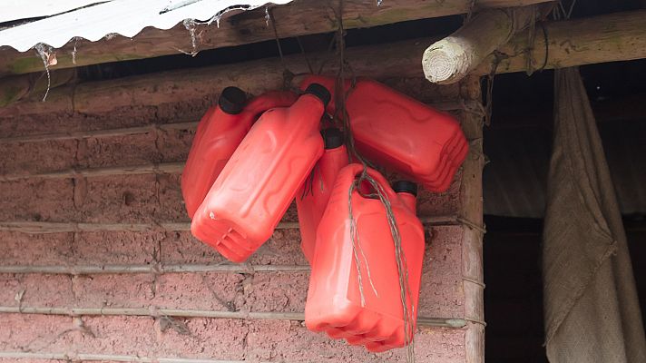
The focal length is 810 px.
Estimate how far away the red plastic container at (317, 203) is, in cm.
212.9
